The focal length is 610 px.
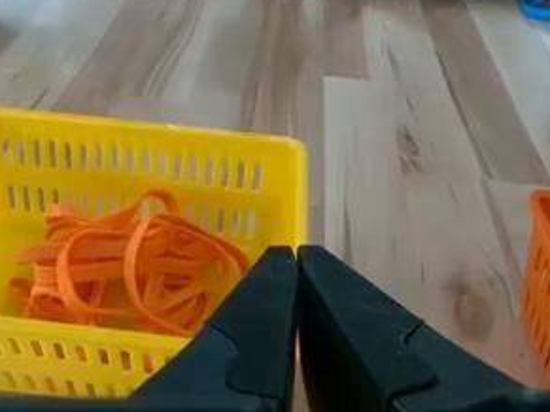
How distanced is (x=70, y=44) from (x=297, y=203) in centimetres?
27.6

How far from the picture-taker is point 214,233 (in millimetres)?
283

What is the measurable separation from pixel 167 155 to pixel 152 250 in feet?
0.142

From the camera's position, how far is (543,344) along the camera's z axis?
0.827 feet

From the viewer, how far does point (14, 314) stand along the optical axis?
244 millimetres

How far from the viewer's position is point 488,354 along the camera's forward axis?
0.855 ft

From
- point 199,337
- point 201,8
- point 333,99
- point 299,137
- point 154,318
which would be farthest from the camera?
point 201,8

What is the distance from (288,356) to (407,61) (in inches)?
16.67

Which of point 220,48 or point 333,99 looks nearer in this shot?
point 333,99

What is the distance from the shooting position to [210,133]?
10.19 inches

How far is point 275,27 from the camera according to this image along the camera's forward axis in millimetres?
482

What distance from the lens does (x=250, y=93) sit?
401mm

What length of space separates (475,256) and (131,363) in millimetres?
184

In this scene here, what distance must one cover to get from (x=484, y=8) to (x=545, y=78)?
128 mm

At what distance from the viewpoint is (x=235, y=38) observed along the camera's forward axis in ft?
1.509

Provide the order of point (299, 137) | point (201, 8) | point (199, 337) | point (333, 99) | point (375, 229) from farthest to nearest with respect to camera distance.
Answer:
point (201, 8), point (333, 99), point (299, 137), point (375, 229), point (199, 337)

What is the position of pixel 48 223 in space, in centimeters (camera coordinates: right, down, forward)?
(-9.6, 0.7, 25.4)

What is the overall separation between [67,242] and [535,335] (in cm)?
19.1

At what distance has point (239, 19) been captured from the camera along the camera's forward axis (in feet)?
1.601

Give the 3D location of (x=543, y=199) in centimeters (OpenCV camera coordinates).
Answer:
(10.7, -0.3, 25.0)

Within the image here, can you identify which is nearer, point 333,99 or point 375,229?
point 375,229

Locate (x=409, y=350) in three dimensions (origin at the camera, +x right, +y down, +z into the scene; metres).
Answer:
(0.015, 0.016, 0.069)

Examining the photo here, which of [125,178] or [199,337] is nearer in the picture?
[199,337]
